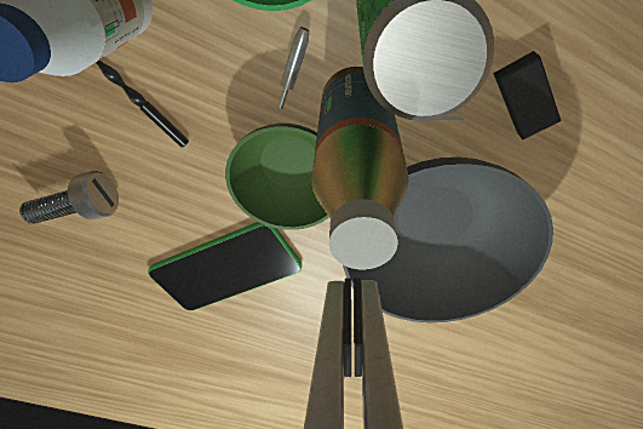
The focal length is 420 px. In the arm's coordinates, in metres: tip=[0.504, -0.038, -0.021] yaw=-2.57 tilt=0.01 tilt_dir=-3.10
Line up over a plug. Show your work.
Plug: at (293, 63)
Where the gripper would land: (350, 186)
Error right in the picture ≈ -0.038 m
Error up in the picture ≈ 0.017 m
Picture right, in the arm's axes = (cos(yaw), sin(yaw)) = (cos(-2.57), sin(-2.57)) = (-0.841, -0.541)
Picture up, in the arm's axes = (-sin(yaw), cos(yaw)) = (0.541, -0.841)
Move = error right × picture right + error up × picture up = -0.038 × (-0.841, -0.541) + 0.017 × (0.541, -0.841) = (0.041, 0.006) m
Target = tip + move = (0.504, -0.038) + (0.041, 0.006) = (0.545, -0.032) m
Distance to move = √(0.041² + 0.006²) = 0.041 m
Lined up before moving (within 0.02 m)? 0.041 ≥ 0.02, so no
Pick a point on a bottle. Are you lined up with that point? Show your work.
Bottle: at (359, 171)
Where the gripper would land: (350, 186)
Error right in the picture ≈ 0.004 m
Error up in the picture ≈ 0.005 m
Picture right, in the arm's axes = (cos(yaw), sin(yaw)) = (cos(-2.57), sin(-2.57)) = (-0.841, -0.541)
Picture up, in the arm's axes = (-sin(yaw), cos(yaw)) = (0.541, -0.841)
Move = error right × picture right + error up × picture up = 0.004 × (-0.841, -0.541) + 0.005 × (0.541, -0.841) = (-0.001, -0.006) m
Target = tip + move = (0.504, -0.038) + (-0.001, -0.006) = (0.503, -0.044) m
Distance to move = √((-0.001)² + (-0.006)²) = 0.006 m
Lined up (within 0.02 m)? 0.006 < 0.02, so yes
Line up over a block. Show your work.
Block: at (528, 95)
Where the gripper would land: (350, 186)
Error right in the picture ≈ 0.127 m
Error up in the picture ≈ -0.006 m, ignoring height (the point only appears above the landing spot because of the viewpoint)
Picture right, in the arm's axes = (cos(yaw), sin(yaw)) = (cos(-2.57), sin(-2.57)) = (-0.841, -0.541)
Picture up, in the arm's axes = (-sin(yaw), cos(yaw)) = (0.541, -0.841)
Move = error right × picture right + error up × picture up = 0.127 × (-0.841, -0.541) + (-0.006) × (0.541, -0.841) = (-0.110, -0.064) m
Target = tip + move = (0.504, -0.038) + (-0.110, -0.064) = (0.394, -0.102) m
Distance to move = √((-0.110)² + (-0.064)²) = 0.127 m
Lined up before moving (within 0.02 m)? 0.127 ≥ 0.02, so no
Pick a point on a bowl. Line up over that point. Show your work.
Bowl: at (275, 177)
Where the gripper would land: (350, 186)
Error right in the picture ≈ -0.063 m
Error up in the picture ≈ -0.077 m, ignoring height (the point only appears above the landing spot because of the viewpoint)
Picture right, in the arm's axes = (cos(yaw), sin(yaw)) = (cos(-2.57), sin(-2.57)) = (-0.841, -0.541)
Picture up, in the arm's axes = (-sin(yaw), cos(yaw)) = (0.541, -0.841)
Move = error right × picture right + error up × picture up = -0.063 × (-0.841, -0.541) + (-0.077) × (0.541, -0.841) = (0.011, 0.099) m
Target = tip + move = (0.504, -0.038) + (0.011, 0.099) = (0.515, 0.061) m
Distance to move = √(0.011² + 0.099²) = 0.100 m
Lined up before moving (within 0.02 m)? 0.100 ≥ 0.02, so no
